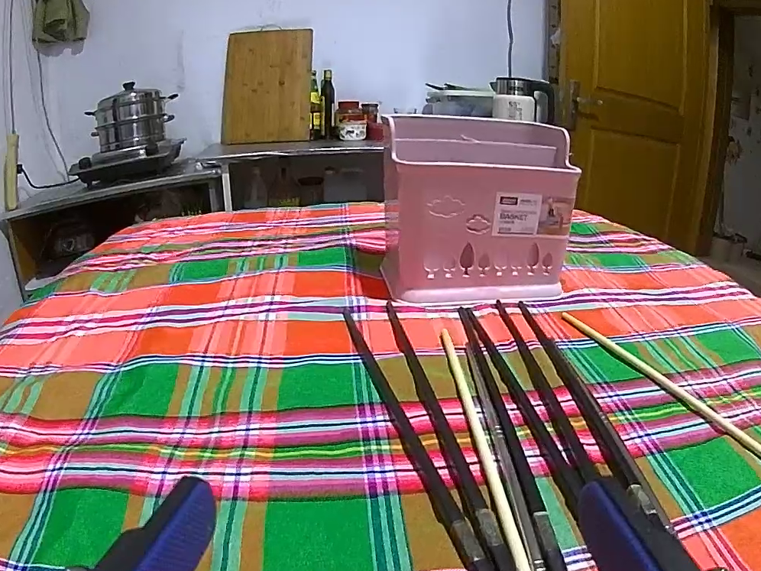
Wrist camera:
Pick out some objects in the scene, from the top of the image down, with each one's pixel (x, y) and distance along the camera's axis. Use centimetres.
wooden cutting board: [267, 99], 147.1 cm
electric kettle: [526, 99], 129.8 cm
metal steamer pot: [131, 117], 114.4 cm
glass jar: [352, 126], 153.0 cm
pink plastic basket: [479, 209], 33.0 cm
black chopstick: [619, 462], 20.1 cm
black chopstick: [571, 473], 20.0 cm

